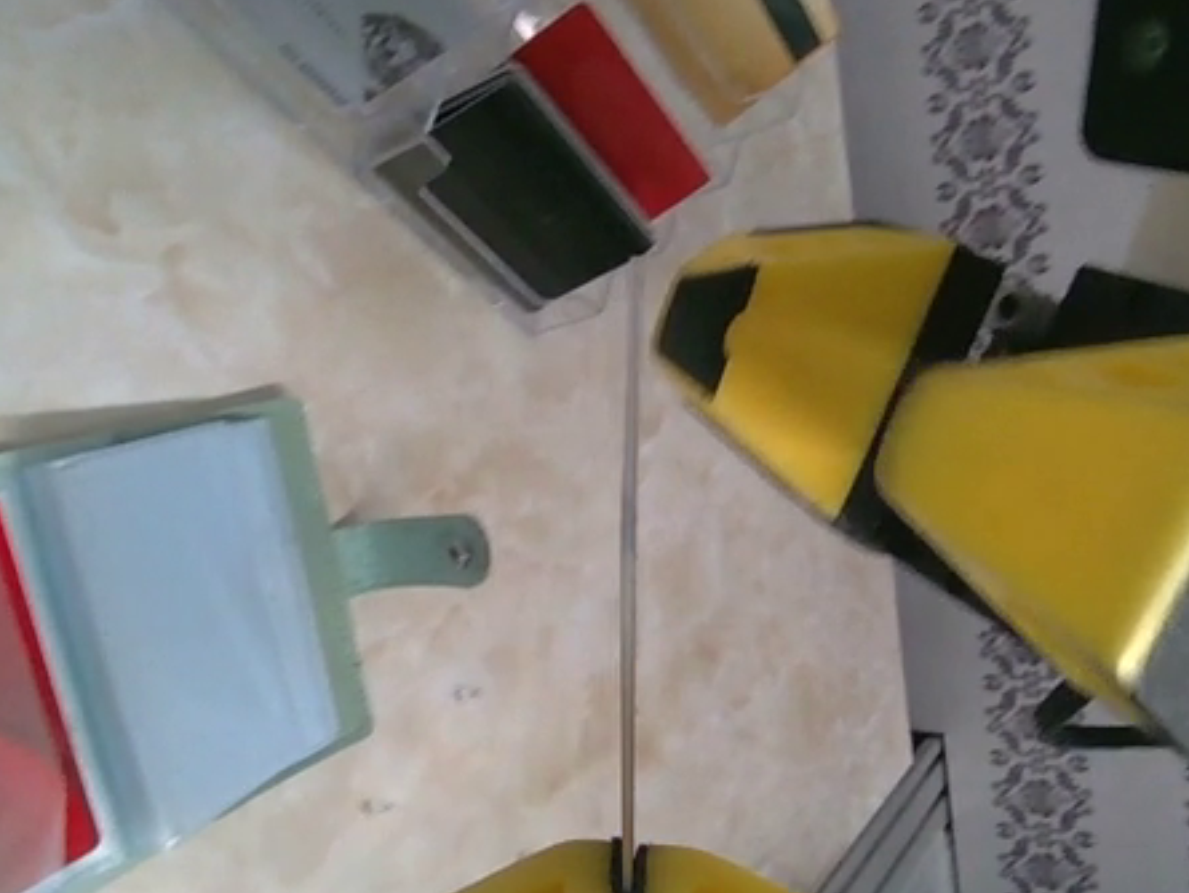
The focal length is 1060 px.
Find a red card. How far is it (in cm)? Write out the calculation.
Position in the image: (621, 110)
Edge pixels: (582, 138), (650, 87)
Size in pixels = √((650 - 582)² + (138 - 87)²) = 85 px
Real size ≈ 2.7 cm
Depth = focal length × real size / size in pixels = 1060 × 2.7 / 85 = 33.7 cm
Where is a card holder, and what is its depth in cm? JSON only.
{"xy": [185, 629], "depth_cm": 26.5}
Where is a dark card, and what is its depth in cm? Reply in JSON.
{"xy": [535, 196], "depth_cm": 34.5}
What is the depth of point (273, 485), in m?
0.290
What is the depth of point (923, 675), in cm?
79.6
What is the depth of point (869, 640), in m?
0.691
